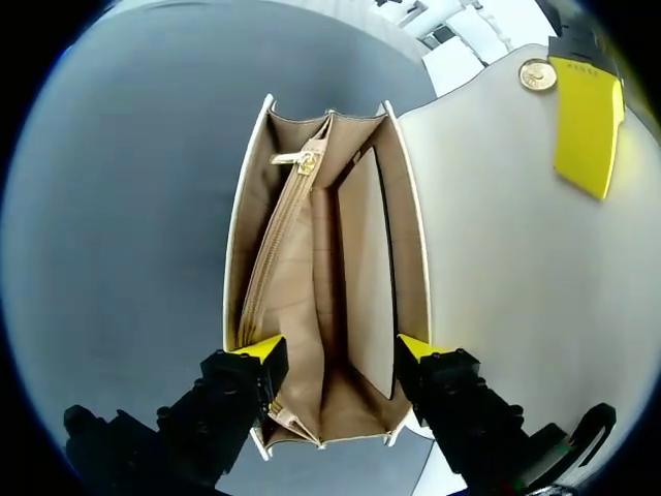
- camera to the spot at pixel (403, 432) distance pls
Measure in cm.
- Approximately 26.9 centimetres.
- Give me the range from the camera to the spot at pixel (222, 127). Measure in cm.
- Approximately 16.4 centimetres.
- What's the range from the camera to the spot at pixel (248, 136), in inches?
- Approximately 7.0 inches.
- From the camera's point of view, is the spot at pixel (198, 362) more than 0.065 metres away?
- Yep.
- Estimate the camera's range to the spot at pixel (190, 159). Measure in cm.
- Approximately 14.9 centimetres.
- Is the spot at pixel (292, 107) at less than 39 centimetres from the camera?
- Yep.
